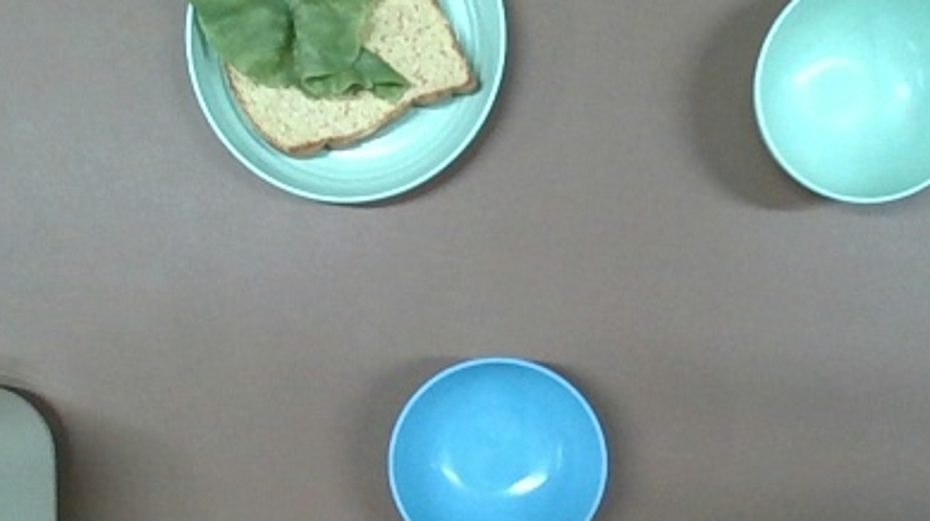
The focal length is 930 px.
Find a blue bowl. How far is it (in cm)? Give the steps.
Position in the image: (500, 460)
Endpoints: (390, 464), (606, 464)
Size in pixels = 606 - 390 = 216 px
Real size ~ 13.8 cm
Depth = focal length * real size / size in pixels = 930 * 13.8 / 216 = 59.4 cm
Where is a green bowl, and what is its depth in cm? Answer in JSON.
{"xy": [873, 77], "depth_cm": 57.6}
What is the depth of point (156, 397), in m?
0.632
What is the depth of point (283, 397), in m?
0.631
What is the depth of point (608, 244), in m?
0.608
